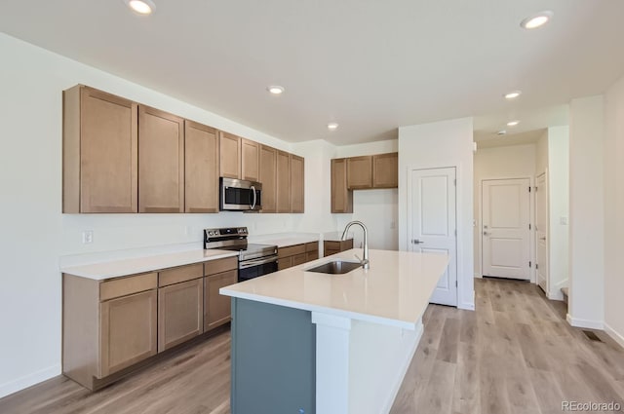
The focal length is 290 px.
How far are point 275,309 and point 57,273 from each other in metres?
2.02

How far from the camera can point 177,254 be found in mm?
3062

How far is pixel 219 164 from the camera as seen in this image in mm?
3490

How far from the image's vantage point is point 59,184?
7.74ft

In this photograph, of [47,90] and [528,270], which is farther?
[528,270]

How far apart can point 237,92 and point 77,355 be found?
8.86ft

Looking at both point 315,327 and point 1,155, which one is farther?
point 1,155

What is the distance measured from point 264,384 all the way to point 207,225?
7.95ft

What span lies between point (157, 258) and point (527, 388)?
10.9 ft

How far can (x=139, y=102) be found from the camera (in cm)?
289

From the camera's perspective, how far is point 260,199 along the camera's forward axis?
13.5ft

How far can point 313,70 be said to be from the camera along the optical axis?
260 cm

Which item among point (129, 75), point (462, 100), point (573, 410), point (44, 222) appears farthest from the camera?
point (462, 100)

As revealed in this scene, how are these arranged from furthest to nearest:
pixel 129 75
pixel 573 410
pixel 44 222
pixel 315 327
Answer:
pixel 129 75 → pixel 44 222 → pixel 573 410 → pixel 315 327

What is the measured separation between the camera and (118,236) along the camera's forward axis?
8.96 feet

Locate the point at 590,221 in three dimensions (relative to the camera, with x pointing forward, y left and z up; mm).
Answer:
(3287, -3173, -167)

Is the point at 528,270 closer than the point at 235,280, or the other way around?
the point at 235,280

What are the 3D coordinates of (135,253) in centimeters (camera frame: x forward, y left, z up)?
(285, 175, -46)

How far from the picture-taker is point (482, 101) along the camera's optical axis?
3340 millimetres

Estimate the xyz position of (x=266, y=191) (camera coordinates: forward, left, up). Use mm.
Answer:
(4332, 681, 234)

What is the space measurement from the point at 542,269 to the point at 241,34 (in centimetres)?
587

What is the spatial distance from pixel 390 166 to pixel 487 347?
292cm

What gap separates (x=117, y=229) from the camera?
273 centimetres
